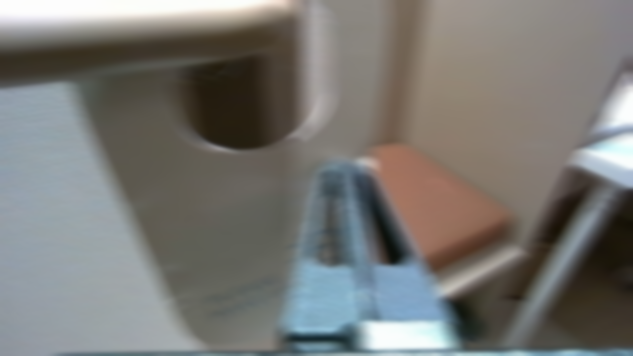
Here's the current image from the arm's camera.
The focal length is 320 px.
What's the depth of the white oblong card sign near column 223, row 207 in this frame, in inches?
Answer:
4.8
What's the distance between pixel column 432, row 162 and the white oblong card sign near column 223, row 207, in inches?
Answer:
37.7
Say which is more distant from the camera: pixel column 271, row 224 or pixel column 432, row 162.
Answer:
pixel column 432, row 162
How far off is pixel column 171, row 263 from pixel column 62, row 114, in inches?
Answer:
3.0
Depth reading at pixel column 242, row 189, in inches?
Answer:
4.7
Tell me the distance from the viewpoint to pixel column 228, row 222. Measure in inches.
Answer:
4.9
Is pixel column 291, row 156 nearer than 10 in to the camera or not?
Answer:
yes
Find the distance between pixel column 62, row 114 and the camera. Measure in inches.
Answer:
5.1
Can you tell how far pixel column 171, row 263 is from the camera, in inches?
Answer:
4.9
